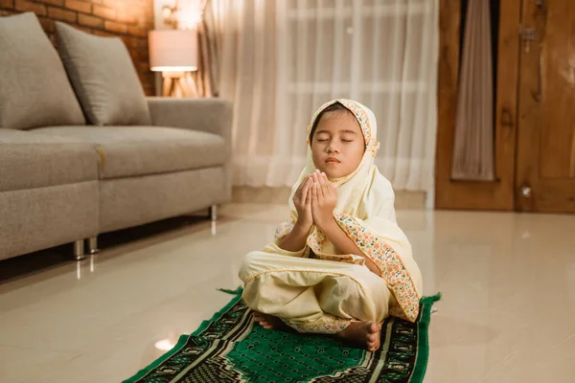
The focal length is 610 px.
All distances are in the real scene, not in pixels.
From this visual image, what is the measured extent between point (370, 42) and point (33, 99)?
7.48 ft

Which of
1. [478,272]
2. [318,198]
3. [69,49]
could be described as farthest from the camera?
[69,49]

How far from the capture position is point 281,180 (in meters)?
4.38

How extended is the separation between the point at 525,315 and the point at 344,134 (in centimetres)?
78

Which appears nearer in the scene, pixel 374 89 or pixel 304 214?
pixel 304 214

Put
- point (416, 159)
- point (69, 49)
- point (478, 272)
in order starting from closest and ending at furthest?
point (478, 272), point (69, 49), point (416, 159)

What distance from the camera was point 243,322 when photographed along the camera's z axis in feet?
5.40

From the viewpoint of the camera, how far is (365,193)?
1589 mm

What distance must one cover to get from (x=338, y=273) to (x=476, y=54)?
2950mm

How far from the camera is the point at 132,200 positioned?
276cm

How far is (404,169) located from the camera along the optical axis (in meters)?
4.09

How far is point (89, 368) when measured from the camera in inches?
53.8

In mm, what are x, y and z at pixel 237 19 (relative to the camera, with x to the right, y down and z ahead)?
(-361, -1235, 4398)

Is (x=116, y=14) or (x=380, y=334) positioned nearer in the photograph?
(x=380, y=334)

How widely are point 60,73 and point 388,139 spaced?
212 cm

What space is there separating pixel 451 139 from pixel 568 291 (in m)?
2.12

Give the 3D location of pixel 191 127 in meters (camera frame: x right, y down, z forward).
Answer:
(-0.57, -0.38, 3.62)

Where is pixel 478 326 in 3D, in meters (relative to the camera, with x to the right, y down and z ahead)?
(0.52, 0.37, 1.68)

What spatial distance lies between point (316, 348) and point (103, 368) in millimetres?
486

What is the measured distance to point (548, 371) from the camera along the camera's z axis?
1357mm

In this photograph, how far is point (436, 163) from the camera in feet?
13.4

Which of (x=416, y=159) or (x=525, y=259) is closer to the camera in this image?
(x=525, y=259)

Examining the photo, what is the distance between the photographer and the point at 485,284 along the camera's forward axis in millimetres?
2145
